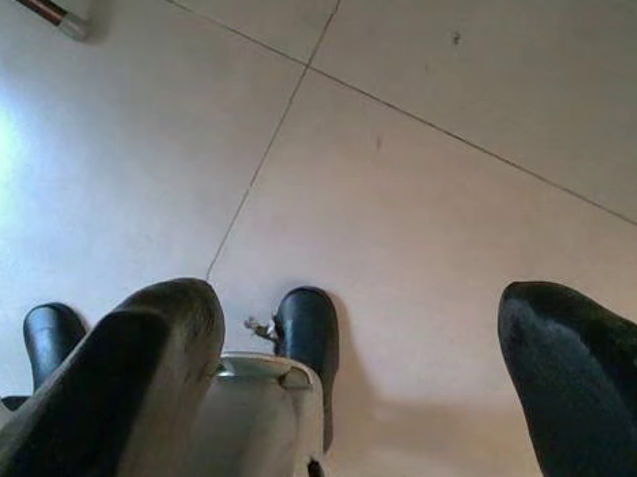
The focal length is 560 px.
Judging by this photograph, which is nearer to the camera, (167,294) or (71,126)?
(167,294)

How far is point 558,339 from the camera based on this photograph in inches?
3.00

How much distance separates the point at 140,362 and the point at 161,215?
61.2cm

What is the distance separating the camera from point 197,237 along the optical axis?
655 millimetres

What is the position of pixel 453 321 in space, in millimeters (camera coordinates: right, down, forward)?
(154, 95, 626)

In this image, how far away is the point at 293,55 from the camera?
64.5 cm

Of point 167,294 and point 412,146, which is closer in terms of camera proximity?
point 167,294

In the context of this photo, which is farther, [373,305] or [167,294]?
[373,305]

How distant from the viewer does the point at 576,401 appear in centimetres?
7.3

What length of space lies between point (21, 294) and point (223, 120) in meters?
0.322

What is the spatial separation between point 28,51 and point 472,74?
520 millimetres

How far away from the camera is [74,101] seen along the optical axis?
661 millimetres

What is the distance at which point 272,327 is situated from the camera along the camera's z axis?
0.644 meters

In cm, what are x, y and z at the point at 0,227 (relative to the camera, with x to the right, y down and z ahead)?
(-37.5, -1.3, 66.4)

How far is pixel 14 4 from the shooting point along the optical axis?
672 mm

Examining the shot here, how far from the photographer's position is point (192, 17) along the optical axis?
2.148ft

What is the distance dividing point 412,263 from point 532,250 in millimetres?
137

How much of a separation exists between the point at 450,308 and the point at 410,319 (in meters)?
0.047

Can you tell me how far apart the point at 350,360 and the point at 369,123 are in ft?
0.898

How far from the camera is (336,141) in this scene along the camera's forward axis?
2.099 ft

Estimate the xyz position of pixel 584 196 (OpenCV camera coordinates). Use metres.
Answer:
(0.301, -0.048, 0.615)
